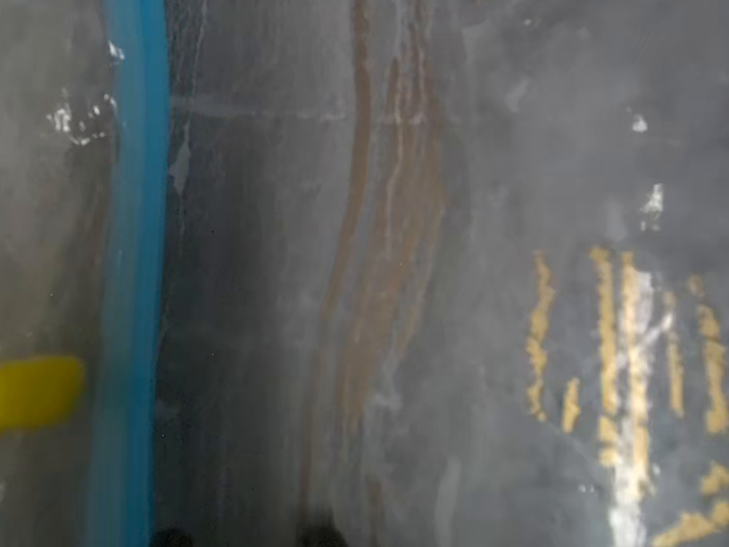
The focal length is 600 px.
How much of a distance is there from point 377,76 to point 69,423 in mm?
80

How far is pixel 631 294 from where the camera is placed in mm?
99

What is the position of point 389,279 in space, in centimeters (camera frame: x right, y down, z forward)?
(0.3, 0.1, 10.1)

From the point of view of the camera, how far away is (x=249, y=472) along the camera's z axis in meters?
0.101

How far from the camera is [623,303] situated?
9.9 centimetres

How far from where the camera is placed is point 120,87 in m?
0.106

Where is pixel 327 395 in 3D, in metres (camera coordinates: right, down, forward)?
(-0.007, 0.019, 0.101)

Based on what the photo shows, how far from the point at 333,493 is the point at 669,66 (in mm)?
81

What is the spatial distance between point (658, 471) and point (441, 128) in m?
0.057

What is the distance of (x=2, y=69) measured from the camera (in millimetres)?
108

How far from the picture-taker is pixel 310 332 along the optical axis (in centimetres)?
10.2

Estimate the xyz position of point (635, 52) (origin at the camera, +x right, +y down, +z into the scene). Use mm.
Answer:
(41, -33, 101)

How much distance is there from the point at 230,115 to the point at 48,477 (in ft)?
0.231

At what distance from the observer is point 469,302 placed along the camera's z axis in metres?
0.100

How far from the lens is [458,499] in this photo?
9.9 cm

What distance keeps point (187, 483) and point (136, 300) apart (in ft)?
0.102

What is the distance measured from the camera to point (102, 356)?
10.3 cm
